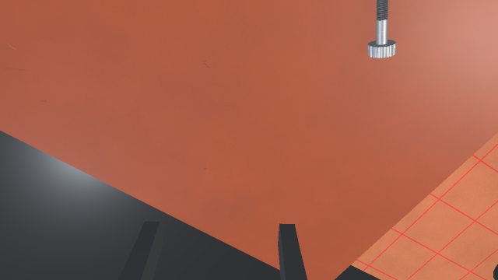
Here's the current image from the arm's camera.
[request] how far do my fingers have to go to hit the bolt @ x=381, y=40, each way
No need to be exact. Answer in a sentence.
[reply] 8 cm right, 4 cm up and 11 cm forward to get there.
